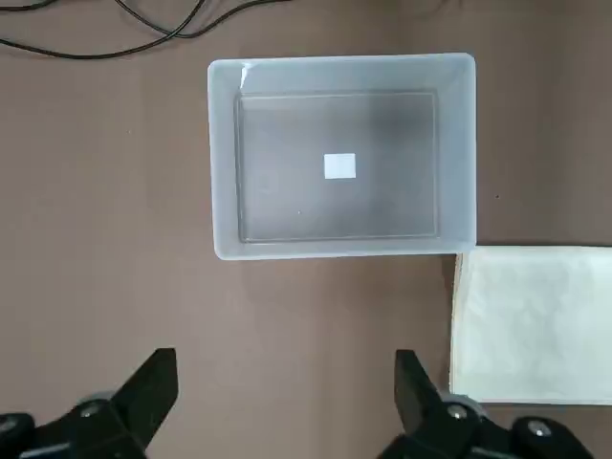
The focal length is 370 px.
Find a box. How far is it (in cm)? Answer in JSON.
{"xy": [222, 163], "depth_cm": 47.6}
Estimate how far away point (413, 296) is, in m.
0.560
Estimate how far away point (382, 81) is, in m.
0.517
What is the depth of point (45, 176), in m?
0.550
